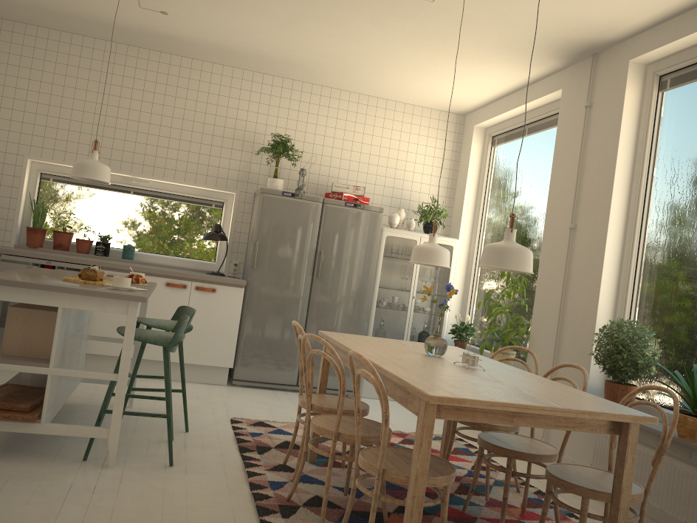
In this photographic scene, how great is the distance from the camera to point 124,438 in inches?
148

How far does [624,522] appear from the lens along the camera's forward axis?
2461mm

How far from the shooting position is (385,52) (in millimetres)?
5176

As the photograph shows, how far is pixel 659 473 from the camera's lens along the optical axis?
3400 millimetres

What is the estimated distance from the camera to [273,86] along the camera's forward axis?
6253mm

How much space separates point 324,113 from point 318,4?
1.98 metres

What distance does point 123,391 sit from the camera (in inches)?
128

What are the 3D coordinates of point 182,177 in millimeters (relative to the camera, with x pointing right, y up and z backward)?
(-1541, 780, -6060)

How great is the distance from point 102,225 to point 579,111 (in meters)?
4.24

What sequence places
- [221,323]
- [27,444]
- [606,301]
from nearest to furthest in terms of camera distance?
[27,444], [606,301], [221,323]

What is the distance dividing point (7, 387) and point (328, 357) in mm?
1841

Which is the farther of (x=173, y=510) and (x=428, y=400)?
(x=173, y=510)

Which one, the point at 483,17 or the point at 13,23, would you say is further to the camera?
the point at 13,23

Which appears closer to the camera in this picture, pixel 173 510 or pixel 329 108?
pixel 173 510

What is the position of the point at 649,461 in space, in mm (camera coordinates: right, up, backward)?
(1584, -1051, -3482)

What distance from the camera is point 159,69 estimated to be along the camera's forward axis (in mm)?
5991

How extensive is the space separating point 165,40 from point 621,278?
416cm

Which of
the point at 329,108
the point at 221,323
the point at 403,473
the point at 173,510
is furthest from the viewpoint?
the point at 329,108

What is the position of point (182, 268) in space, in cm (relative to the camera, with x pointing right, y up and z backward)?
(-154, -6, -607)

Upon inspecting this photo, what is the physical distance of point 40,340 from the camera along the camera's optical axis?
3276 mm

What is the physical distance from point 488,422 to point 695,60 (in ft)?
9.25

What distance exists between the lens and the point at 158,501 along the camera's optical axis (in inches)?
115

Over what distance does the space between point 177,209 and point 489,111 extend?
3115 mm
